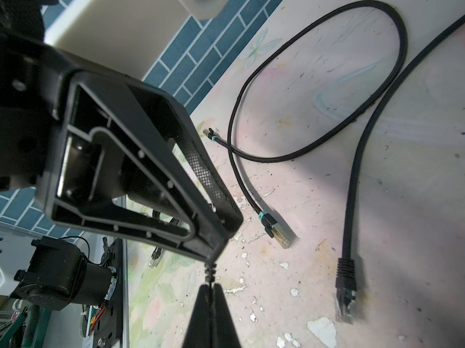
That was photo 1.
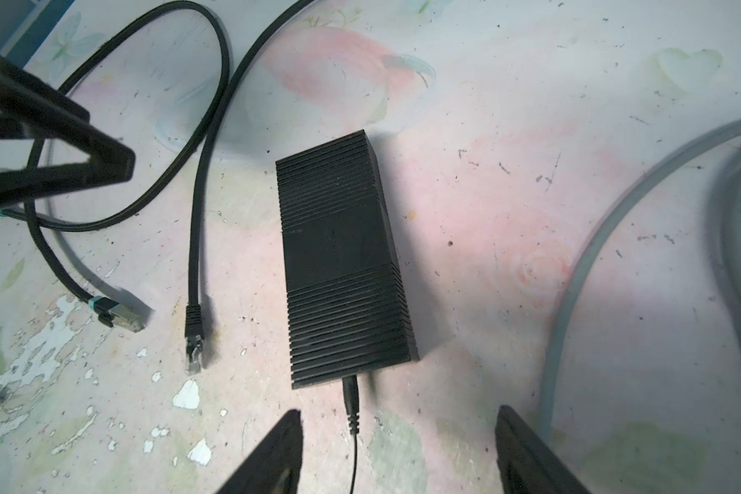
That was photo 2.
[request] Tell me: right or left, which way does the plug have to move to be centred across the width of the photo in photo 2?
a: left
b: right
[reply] b
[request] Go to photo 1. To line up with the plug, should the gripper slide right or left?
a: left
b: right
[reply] b
